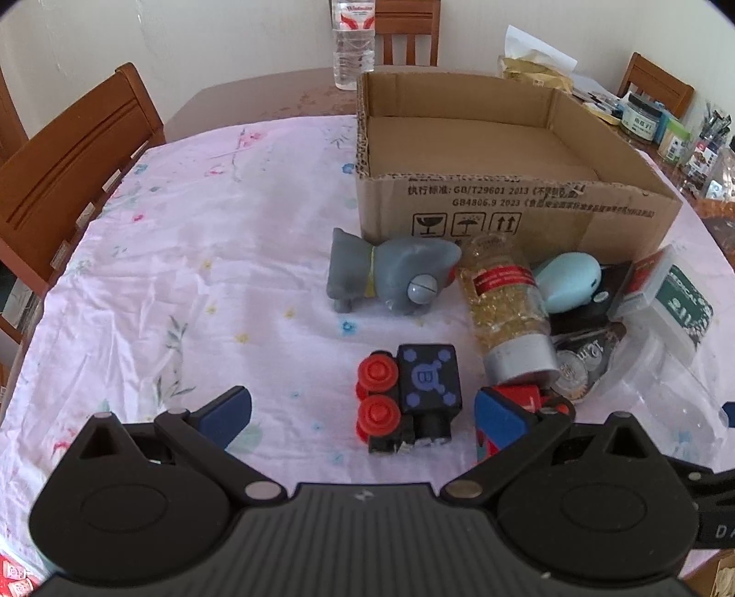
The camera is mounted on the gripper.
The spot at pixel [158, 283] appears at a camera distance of 22.7 cm.
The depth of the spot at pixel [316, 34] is 92.4 cm.
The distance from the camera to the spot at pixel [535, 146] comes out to 32.0 cm.
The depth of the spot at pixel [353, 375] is 18.7 cm.
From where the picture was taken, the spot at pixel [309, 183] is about 29.1 cm away.
